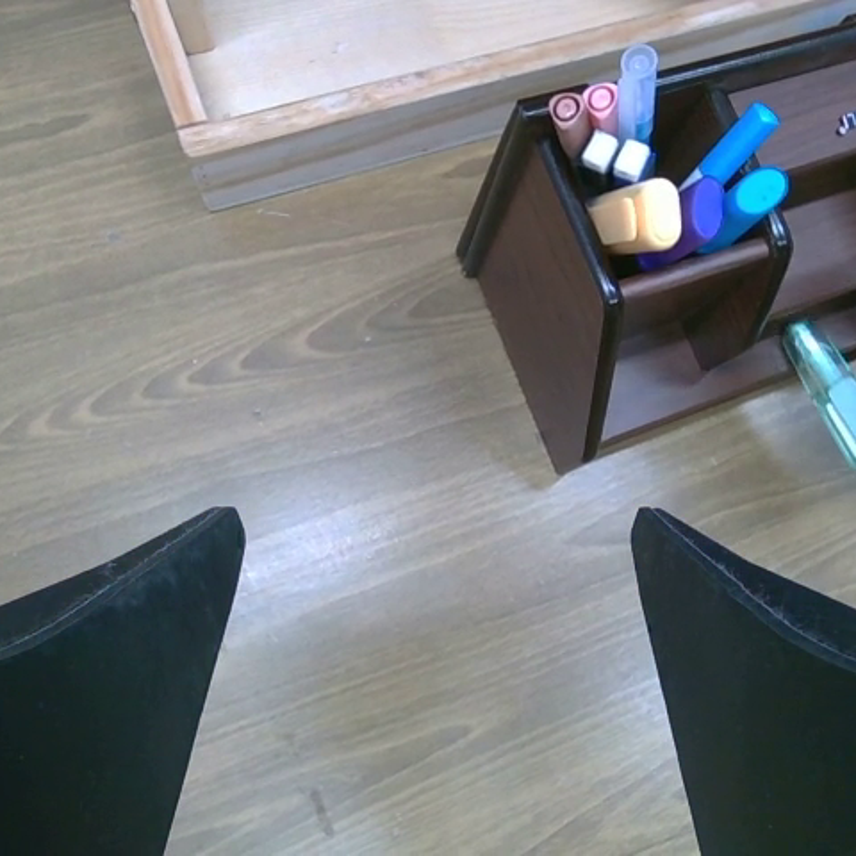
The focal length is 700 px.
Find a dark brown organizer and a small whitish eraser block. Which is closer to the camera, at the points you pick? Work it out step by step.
Dark brown organizer: pixel (712, 316), depth ≈ 32.6 cm
Small whitish eraser block: pixel (632, 161), depth ≈ 24.5 cm
Depths: 24.5 < 32.6
Closer to the camera: small whitish eraser block
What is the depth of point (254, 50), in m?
0.403
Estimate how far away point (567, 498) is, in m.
0.374
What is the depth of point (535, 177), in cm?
27.2
